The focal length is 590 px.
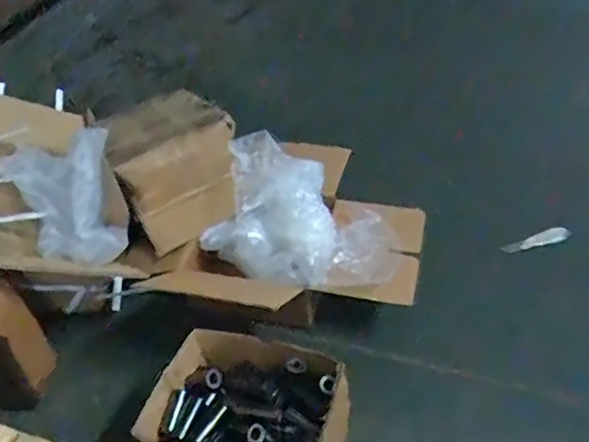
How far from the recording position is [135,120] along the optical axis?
1096 mm

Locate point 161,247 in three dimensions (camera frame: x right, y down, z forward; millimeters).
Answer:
(-226, 45, 1007)

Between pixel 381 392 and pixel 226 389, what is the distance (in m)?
0.26

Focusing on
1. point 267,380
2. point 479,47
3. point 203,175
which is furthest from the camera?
point 203,175

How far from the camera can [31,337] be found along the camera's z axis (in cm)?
84.1

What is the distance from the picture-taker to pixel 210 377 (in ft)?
2.27

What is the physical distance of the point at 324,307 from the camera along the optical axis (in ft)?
2.80

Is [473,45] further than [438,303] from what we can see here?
No

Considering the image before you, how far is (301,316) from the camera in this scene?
0.87 m

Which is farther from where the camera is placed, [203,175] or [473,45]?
[203,175]

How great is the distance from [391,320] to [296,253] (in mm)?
165

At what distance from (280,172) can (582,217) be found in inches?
16.32

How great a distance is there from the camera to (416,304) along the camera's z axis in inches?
32.40

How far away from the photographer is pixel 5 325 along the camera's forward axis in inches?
32.00

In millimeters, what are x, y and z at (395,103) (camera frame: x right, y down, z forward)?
(153, -177, 892)

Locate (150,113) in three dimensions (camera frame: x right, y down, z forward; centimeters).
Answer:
(-26.5, -19.8, 109.0)

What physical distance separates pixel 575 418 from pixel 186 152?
2.293ft

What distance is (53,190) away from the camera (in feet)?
3.04

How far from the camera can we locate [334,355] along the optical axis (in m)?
0.87

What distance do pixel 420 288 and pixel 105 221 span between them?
47.1 centimetres

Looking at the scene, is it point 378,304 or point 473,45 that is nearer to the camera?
point 473,45

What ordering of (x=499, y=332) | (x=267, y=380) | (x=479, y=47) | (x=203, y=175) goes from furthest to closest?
1. (x=203, y=175)
2. (x=499, y=332)
3. (x=267, y=380)
4. (x=479, y=47)

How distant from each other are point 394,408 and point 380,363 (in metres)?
0.06
